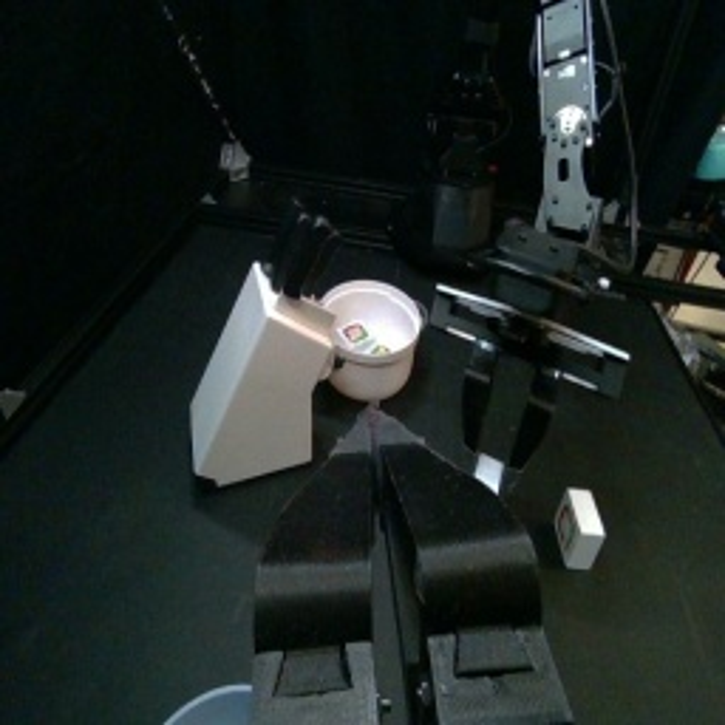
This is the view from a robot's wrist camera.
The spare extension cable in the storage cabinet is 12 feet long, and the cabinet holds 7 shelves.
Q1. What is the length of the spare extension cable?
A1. The spare extension cable is 12 feet long.

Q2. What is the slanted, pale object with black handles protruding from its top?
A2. A knife block

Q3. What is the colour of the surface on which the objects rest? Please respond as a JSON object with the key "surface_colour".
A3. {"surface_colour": "black"}

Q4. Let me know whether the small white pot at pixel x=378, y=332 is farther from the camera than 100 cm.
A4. No

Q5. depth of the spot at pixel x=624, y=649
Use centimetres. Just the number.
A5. 36.4

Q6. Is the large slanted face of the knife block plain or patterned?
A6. Plain

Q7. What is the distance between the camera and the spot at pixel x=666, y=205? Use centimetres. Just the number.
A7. 86.3

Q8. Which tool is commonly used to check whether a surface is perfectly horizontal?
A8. A spirit level

